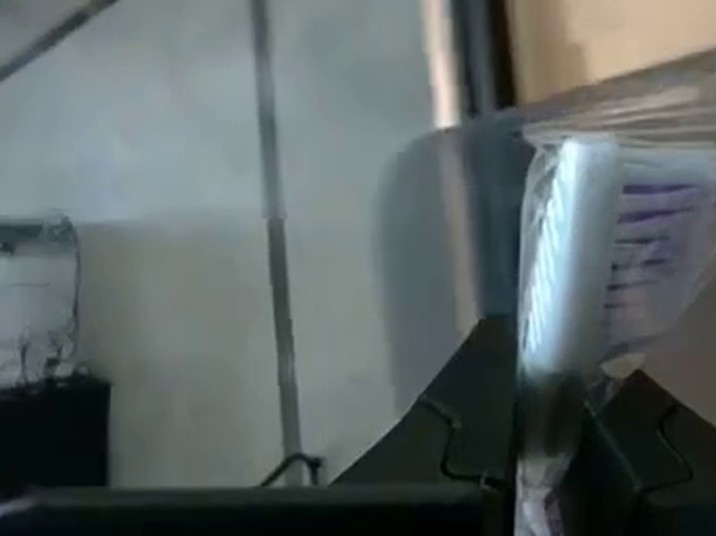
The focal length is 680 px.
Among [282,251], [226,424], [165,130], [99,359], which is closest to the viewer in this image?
[282,251]

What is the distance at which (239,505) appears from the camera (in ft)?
0.122

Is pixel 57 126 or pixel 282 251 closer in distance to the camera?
pixel 282 251

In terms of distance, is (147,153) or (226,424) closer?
(226,424)

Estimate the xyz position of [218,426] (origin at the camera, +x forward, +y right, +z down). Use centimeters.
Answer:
(207.4, -38.9, 45.4)

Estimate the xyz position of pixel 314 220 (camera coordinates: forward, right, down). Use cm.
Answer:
(174.2, -10.2, -12.2)

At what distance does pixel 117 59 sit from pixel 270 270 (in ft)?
3.878

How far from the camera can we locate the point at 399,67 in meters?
1.509

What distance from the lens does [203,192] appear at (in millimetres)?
2136

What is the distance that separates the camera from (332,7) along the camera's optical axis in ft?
5.508

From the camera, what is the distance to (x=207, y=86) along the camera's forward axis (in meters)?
2.115

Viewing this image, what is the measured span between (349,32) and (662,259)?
165.5cm

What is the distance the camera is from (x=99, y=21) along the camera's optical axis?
104.96 inches

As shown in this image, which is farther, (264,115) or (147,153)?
(147,153)

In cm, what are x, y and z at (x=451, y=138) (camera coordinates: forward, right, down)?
(19.3, 2.7, -3.8)

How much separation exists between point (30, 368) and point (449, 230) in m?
2.775

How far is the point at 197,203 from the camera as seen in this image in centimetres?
215.7

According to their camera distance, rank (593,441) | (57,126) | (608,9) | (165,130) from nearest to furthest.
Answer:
(593,441) < (608,9) < (165,130) < (57,126)

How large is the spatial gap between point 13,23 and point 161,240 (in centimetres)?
166.9

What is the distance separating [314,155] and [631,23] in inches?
60.53

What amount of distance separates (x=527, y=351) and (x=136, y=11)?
2647 mm

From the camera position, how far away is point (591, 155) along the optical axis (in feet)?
0.247

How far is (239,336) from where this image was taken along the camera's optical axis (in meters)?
1.992
